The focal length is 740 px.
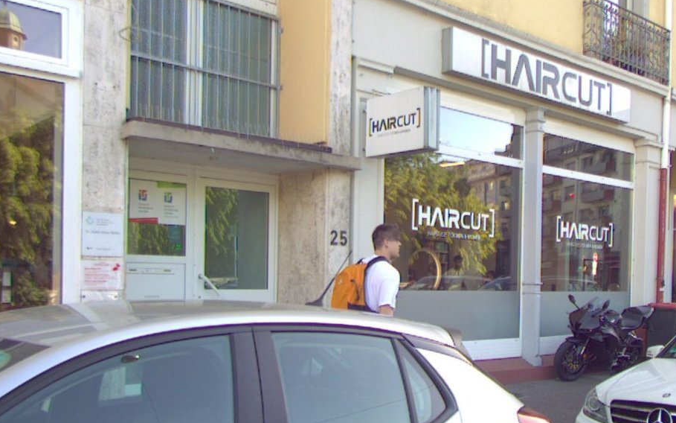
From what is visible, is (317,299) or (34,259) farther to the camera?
(34,259)

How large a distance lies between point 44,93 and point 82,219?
1.72 m

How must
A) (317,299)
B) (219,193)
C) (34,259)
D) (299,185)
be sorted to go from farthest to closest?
1. (219,193)
2. (299,185)
3. (34,259)
4. (317,299)

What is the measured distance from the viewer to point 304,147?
7.34m

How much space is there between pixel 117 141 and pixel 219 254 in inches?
129

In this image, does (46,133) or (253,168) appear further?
(253,168)

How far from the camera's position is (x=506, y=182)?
10.2 meters

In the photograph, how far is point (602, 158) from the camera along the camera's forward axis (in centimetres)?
1441

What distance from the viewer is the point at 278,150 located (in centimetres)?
717

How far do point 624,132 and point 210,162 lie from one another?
7.14m

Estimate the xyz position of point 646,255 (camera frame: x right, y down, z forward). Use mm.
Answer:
(5038, 682, 11877)

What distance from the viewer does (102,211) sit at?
6.26 meters

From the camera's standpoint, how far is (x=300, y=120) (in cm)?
817

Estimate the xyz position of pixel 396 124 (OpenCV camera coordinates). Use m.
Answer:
(0.60, -0.85, 7.73)

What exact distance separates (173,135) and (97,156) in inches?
24.9

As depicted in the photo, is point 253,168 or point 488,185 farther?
point 488,185

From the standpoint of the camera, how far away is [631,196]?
12143 mm

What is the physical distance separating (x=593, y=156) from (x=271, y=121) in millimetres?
8077

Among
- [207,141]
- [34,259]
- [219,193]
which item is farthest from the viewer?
[219,193]

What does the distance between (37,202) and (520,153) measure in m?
6.29

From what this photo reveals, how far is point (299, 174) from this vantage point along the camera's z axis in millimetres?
8166

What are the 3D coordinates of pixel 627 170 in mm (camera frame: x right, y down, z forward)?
(4804, -651, 12192)

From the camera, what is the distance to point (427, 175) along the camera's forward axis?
16.0 metres
